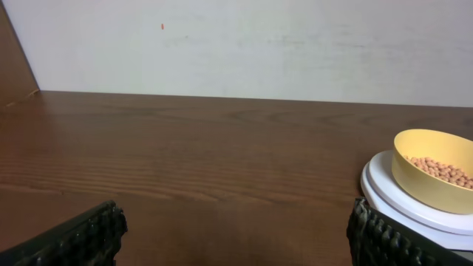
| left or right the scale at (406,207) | right |
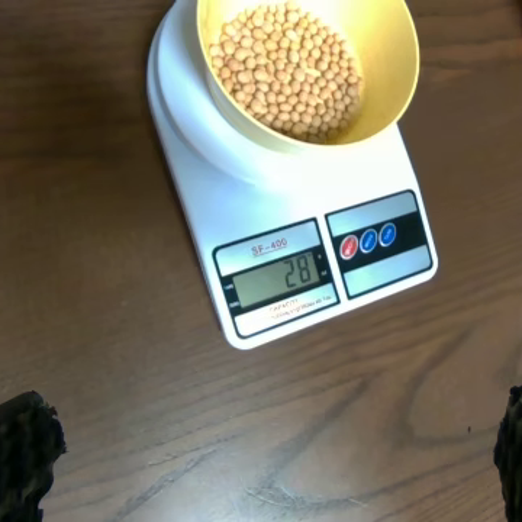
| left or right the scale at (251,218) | left |
